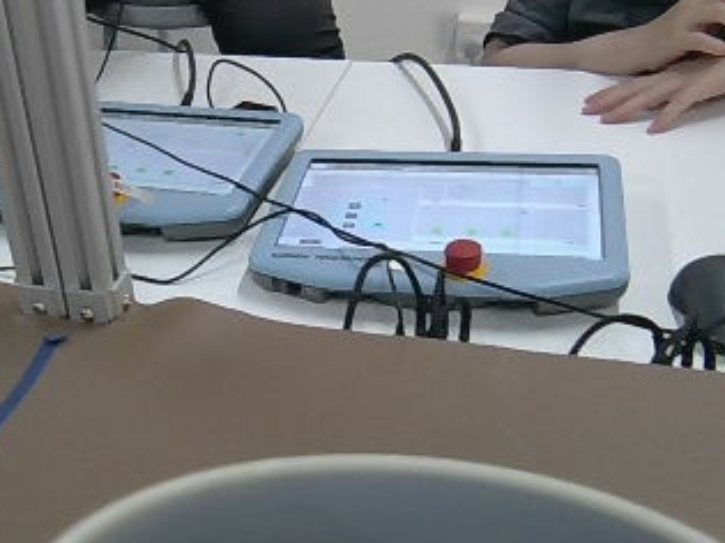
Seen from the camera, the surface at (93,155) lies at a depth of 598 mm.
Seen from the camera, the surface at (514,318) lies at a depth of 822 mm.
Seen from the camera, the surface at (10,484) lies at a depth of 533 mm.
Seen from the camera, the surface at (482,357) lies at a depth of 617 mm.
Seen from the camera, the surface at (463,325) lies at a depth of 720 mm.
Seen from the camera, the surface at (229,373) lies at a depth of 609 mm.
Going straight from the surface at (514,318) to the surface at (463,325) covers 113 mm.
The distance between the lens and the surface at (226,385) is 600 mm.
